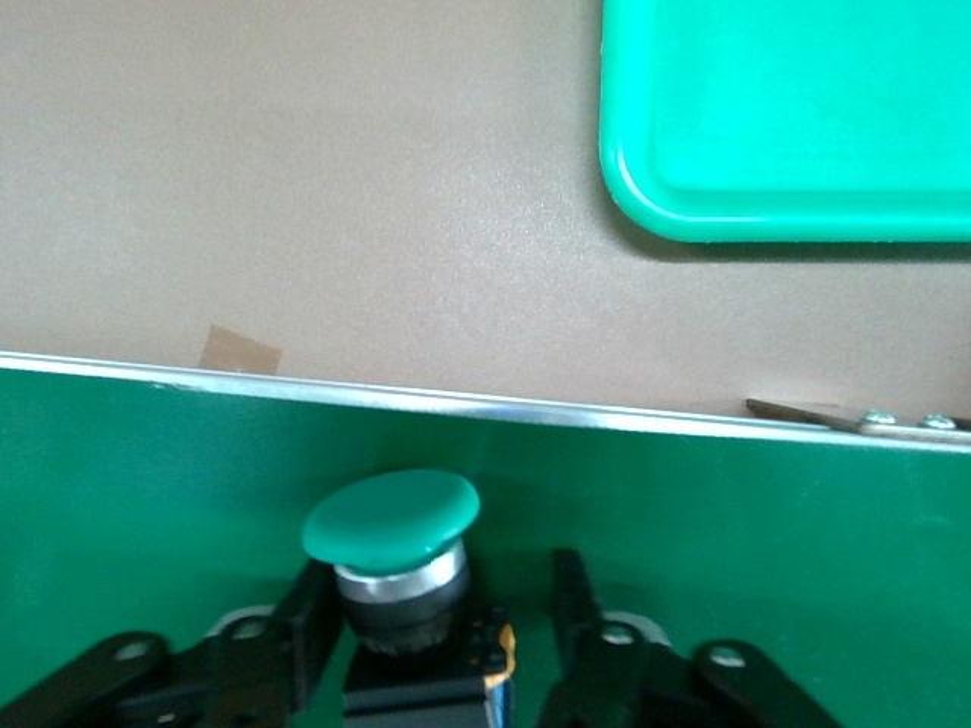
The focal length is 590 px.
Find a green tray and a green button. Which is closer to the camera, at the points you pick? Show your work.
Green tray: at (766, 120), depth ≈ 20.5 cm
Green button: at (386, 524), depth ≈ 12.3 cm
Comparison: 12.3 < 20.5
Answer: green button
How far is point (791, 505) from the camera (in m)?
0.142
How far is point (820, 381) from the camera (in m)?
0.209
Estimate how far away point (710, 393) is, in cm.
21.2
